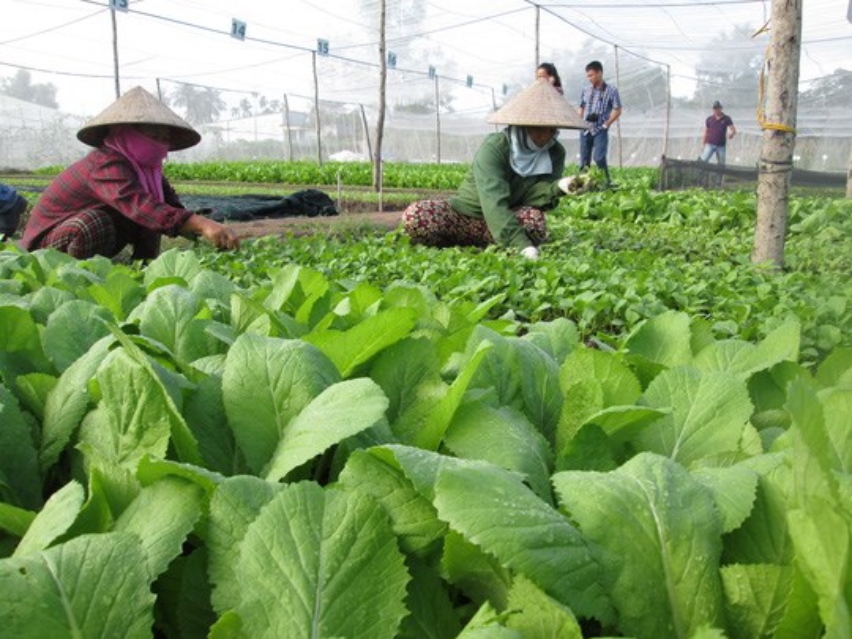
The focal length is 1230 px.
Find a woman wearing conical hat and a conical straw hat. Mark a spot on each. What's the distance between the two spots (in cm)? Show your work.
Woman wearing conical hat: at (122, 188), depth ≈ 450.8 cm
Conical straw hat: at (139, 115), depth ≈ 450.6 cm
Offset across the image ≈ 27.4 cm
Depth offset = 450.8 − 450.6 = 0.2 cm
Total distance = √(offset across the image² + depth offset²) = √(27.4² + 0.2²) = 27.4 cm
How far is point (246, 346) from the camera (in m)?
2.477
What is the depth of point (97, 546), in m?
2.300
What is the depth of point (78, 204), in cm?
466.2
